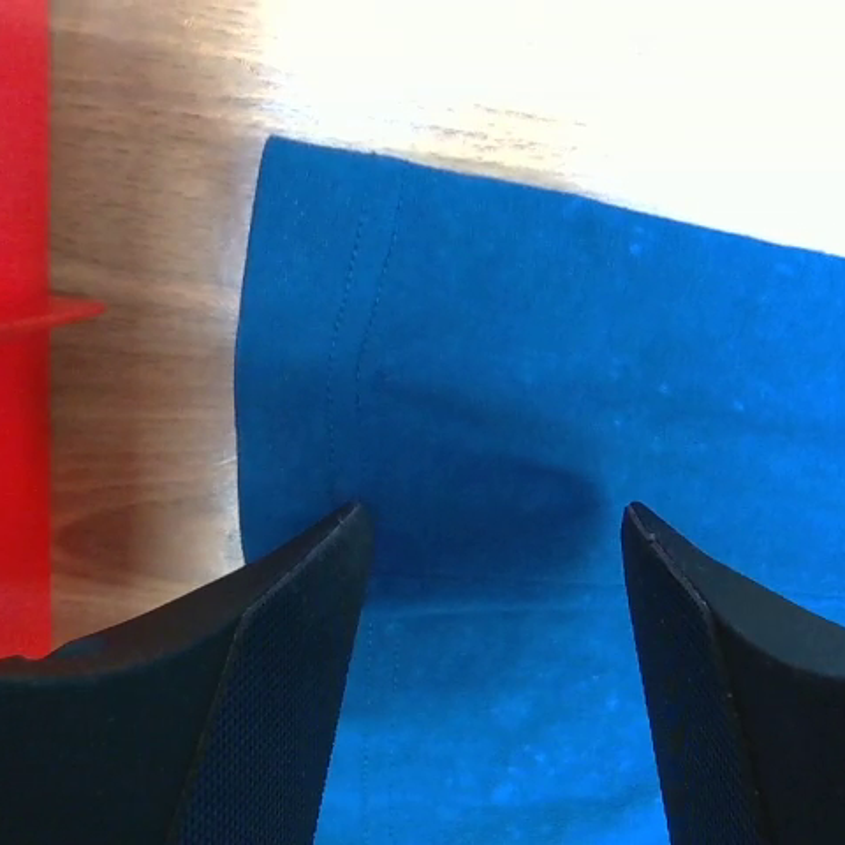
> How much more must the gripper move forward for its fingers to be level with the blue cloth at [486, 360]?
around 0.9 in
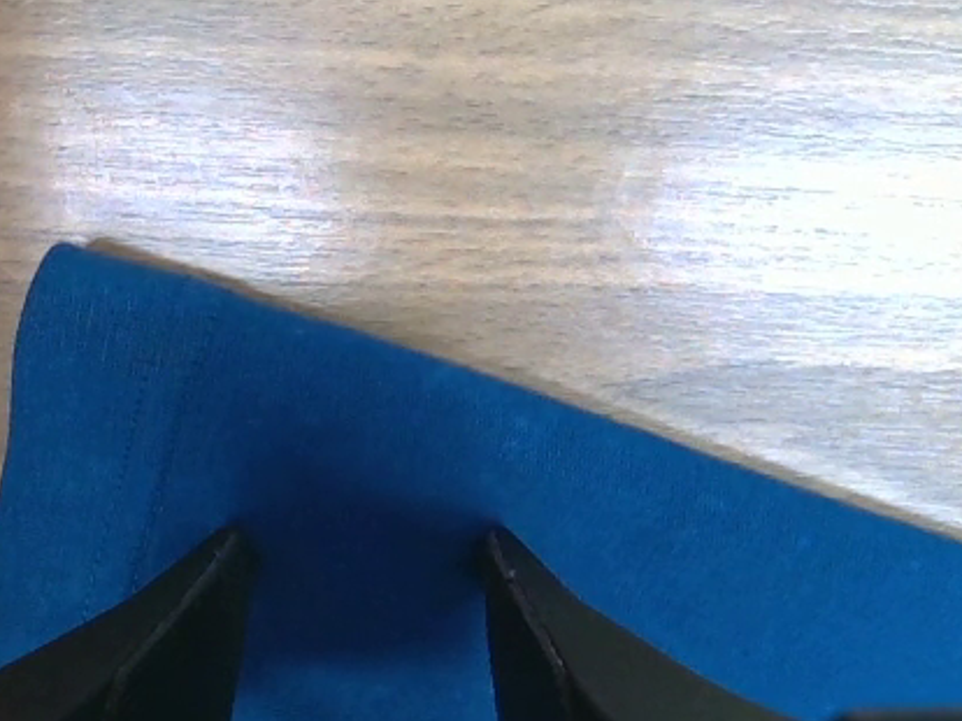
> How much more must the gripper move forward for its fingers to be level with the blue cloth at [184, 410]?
around 0.6 in
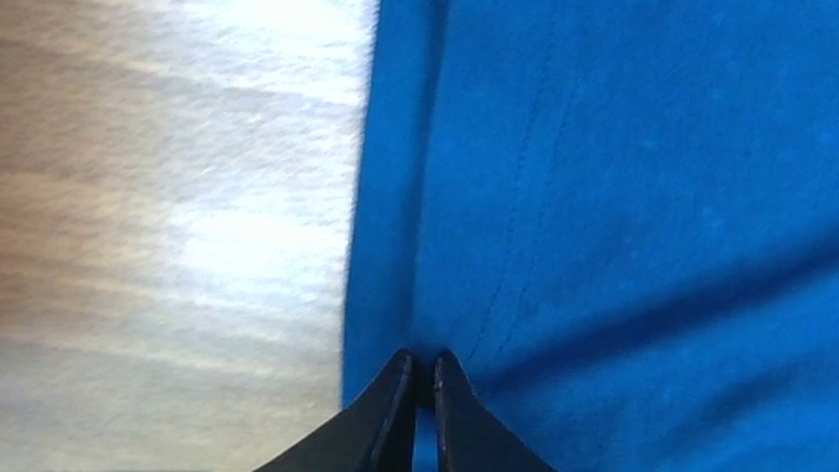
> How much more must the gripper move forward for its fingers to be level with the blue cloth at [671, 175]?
around 0.9 in
